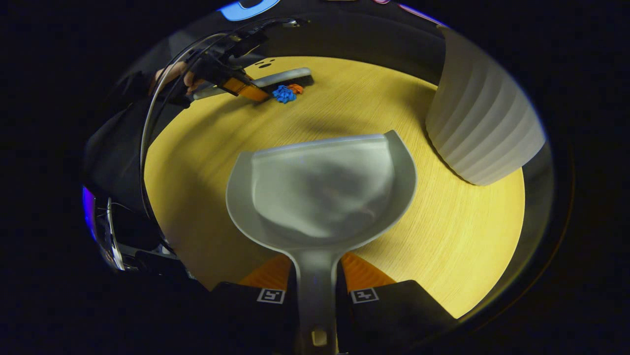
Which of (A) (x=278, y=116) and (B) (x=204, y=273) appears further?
(A) (x=278, y=116)

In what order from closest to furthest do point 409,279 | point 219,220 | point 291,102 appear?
1. point 409,279
2. point 219,220
3. point 291,102

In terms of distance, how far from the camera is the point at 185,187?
22.4cm

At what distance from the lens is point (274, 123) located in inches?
9.73

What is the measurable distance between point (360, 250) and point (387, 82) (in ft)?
1.288

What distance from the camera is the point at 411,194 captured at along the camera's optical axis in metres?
0.121

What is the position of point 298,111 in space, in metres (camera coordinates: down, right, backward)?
(-0.140, -0.032, -0.252)

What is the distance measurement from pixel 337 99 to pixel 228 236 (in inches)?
12.37

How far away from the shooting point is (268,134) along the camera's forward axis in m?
0.237

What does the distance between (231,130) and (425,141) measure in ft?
1.139

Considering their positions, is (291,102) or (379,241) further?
(291,102)

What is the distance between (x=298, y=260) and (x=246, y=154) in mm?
157

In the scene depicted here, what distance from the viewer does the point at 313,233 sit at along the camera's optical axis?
15.6cm

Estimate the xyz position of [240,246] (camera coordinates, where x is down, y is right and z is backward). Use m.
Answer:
(0.095, -0.097, -0.171)

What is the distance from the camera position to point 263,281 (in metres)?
0.081

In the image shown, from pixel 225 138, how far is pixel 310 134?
0.542 feet

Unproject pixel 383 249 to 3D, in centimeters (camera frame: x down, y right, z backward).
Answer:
(8.7, 7.7, -15.1)

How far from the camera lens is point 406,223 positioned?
159 mm

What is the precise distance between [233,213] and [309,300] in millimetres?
111

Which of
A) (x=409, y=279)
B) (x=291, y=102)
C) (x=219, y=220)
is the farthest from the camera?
(x=291, y=102)

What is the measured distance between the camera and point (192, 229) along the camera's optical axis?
188 mm

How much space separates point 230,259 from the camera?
0.541ft

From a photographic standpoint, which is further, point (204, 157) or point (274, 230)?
point (204, 157)
